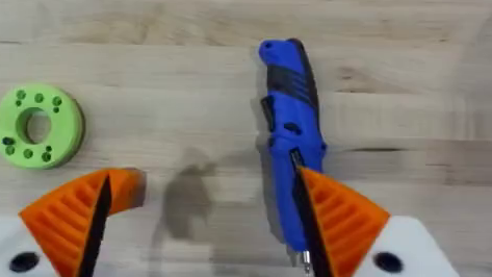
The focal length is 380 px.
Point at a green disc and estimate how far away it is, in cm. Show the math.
Pixel: (36, 98)
Opposite edges: (39, 84), (39, 168)
Span in pixels = 168 - 84 = 84 px
Physical span ≈ 8.5 cm
Distance from the camera = focal length × physical span / span in pixels = 380 × 8.5 / 84 = 38.5 cm
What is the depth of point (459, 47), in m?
0.39
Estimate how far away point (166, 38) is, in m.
0.40
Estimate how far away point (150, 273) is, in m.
0.39
